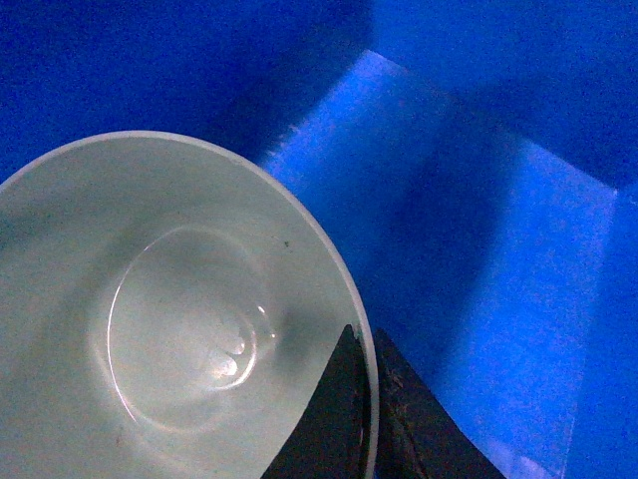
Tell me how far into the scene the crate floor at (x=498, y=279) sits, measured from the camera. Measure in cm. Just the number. 28.7
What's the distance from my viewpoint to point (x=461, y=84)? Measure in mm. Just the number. 347
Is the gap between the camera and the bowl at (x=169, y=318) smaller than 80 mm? no
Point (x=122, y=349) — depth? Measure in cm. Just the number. 14.1
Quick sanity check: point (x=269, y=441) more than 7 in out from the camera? no
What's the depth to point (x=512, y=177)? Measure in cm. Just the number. 33.0
